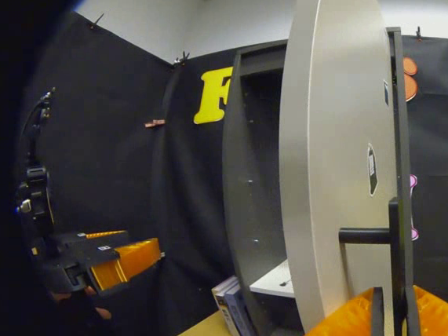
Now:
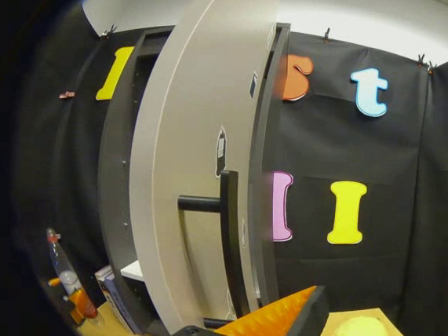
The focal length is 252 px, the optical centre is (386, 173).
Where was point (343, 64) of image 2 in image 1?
[444, 60]
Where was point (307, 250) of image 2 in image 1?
[432, 249]
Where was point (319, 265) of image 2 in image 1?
[444, 263]
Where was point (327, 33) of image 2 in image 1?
[418, 31]
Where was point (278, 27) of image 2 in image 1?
[389, 31]
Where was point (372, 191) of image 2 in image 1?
out of view
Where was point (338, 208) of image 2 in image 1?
out of view
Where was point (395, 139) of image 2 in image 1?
out of view
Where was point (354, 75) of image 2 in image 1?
out of view
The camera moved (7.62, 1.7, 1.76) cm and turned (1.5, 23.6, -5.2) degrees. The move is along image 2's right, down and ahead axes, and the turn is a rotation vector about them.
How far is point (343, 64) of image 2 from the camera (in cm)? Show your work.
Match in image 1: (444, 60)
Lens distortion: too large to triangulate
Depth: about 102.5 cm
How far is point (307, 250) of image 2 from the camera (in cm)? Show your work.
Match in image 1: (432, 249)
Lens distortion: too large to triangulate
Depth: about 96.5 cm
